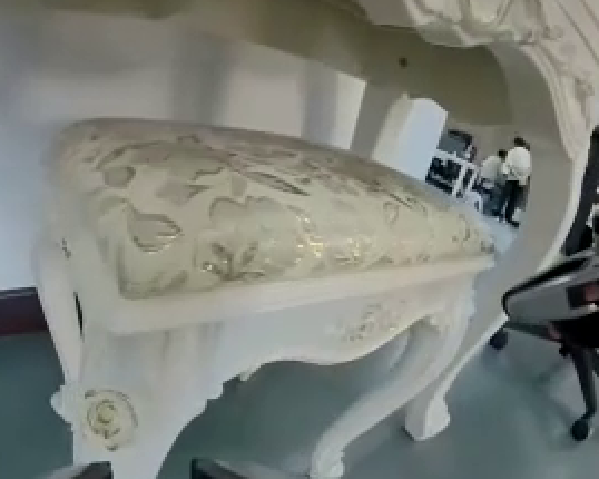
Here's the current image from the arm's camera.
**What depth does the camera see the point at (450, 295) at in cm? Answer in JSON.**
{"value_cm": 31.6}

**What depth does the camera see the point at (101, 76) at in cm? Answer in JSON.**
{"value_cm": 40.9}

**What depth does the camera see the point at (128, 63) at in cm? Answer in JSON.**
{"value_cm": 42.8}

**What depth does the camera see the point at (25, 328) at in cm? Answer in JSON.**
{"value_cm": 45.2}

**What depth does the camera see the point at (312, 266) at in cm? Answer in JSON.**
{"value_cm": 16.5}

